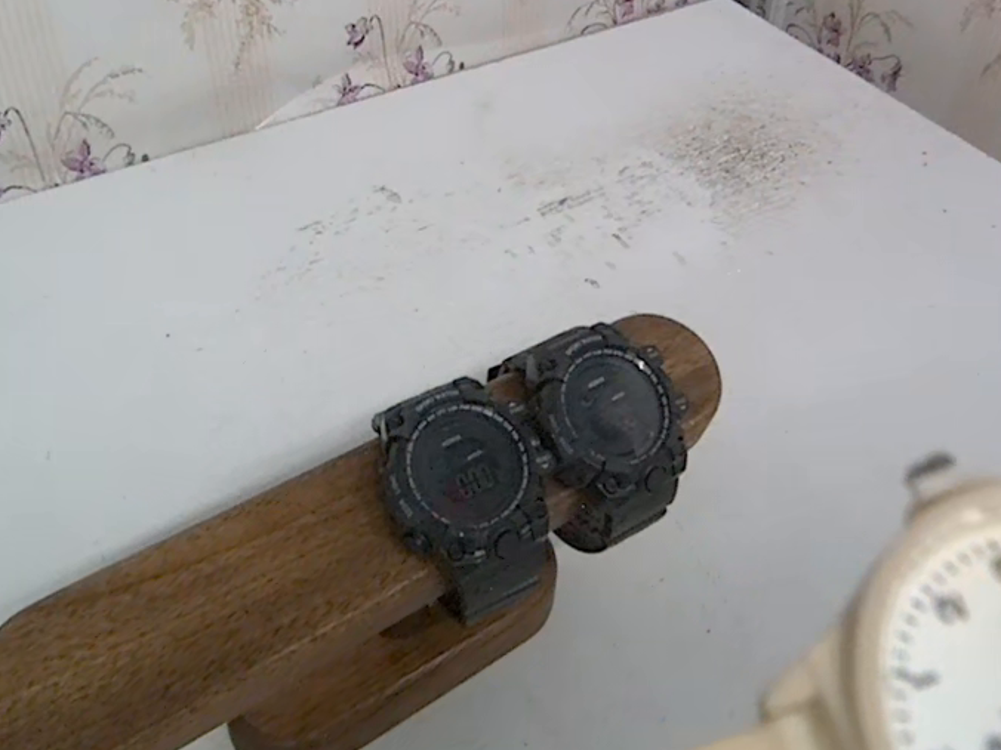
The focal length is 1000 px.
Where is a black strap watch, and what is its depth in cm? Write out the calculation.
Pixel: (465, 457)
Edge pixels: (426, 392), (519, 595)
Size in the image = √((519 - 426)² + (595 - 392)²) = 223 px
Real size ≈ 6.5 cm
Depth = focal length · real size / size in the image = 1000 · 6.5 / 223 = 29.1 cm
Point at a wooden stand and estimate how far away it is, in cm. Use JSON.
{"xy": [279, 625], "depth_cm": 27.9}
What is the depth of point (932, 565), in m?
0.069
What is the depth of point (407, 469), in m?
0.298
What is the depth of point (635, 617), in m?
0.380
